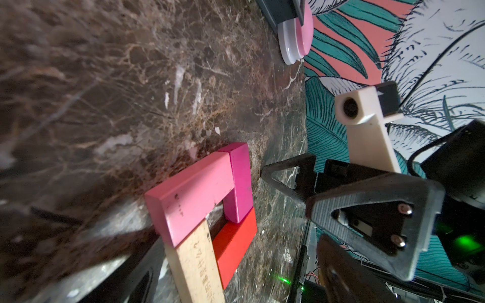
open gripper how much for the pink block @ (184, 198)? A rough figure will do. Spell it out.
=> three centimetres
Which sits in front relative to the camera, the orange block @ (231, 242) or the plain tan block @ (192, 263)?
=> the plain tan block
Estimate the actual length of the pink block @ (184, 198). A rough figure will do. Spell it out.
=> six centimetres
